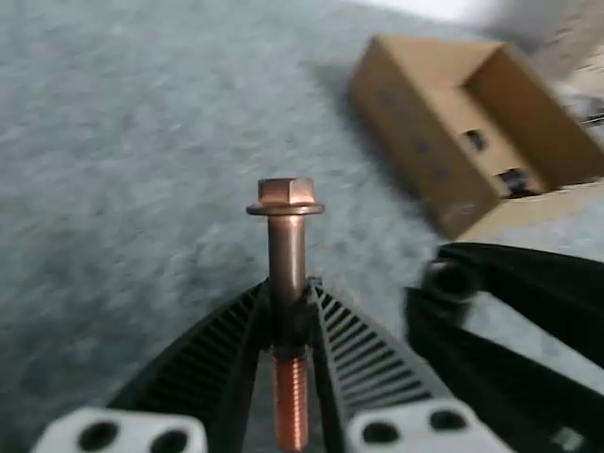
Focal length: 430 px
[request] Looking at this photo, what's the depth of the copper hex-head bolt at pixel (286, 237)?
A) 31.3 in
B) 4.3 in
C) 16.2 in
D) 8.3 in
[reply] B)
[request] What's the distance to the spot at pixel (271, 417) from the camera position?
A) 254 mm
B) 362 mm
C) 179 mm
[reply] C)
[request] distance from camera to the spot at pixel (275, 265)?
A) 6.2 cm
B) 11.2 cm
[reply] B)
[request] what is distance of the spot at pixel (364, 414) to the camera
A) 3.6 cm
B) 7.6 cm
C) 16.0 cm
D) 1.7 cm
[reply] B)
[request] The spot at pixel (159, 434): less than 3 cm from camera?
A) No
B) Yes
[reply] A)
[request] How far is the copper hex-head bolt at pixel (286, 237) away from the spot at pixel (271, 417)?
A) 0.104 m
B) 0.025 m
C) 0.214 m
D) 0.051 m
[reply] A)
